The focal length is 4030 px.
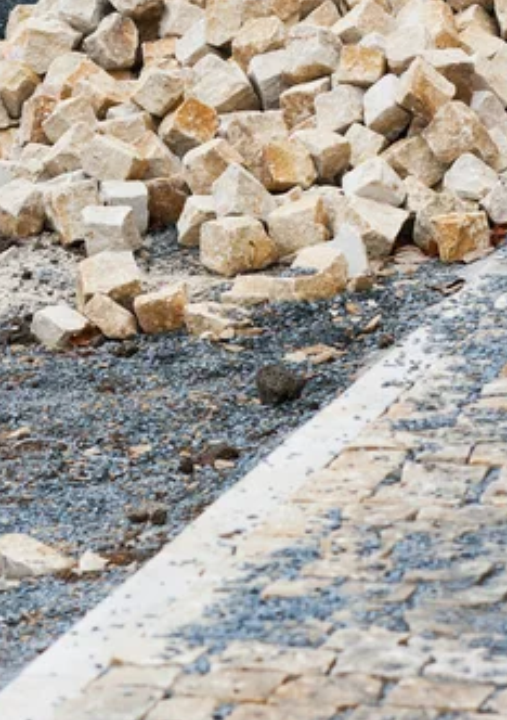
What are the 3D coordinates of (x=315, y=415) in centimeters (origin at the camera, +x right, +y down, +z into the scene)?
(19, 17, 1245)

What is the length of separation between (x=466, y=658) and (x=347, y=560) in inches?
43.0

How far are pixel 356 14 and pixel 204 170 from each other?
1.72 metres

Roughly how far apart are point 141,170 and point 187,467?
5.19m

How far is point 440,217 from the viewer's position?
54.4 feet

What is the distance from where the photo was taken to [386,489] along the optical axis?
34.9ft

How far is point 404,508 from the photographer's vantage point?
34.0 feet

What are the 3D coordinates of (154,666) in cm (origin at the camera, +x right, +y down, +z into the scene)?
(-22, 67, 882)

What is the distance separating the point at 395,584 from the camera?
947cm

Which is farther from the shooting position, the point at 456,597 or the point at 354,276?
the point at 354,276

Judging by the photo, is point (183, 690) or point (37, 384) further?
point (37, 384)

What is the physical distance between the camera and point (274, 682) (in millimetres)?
8584

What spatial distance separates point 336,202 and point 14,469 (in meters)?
4.02

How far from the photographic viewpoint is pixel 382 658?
8.75m

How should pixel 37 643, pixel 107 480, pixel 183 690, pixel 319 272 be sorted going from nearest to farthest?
pixel 183 690
pixel 37 643
pixel 107 480
pixel 319 272

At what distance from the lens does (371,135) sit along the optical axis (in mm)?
17553

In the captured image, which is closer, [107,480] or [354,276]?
[107,480]

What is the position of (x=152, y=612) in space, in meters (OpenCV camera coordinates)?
(-0.23, 0.58, 9.34)

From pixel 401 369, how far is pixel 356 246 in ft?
12.0

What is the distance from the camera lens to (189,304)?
15.7 meters

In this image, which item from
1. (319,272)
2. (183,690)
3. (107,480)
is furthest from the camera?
(319,272)

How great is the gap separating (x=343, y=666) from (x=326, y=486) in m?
2.11

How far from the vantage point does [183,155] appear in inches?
723
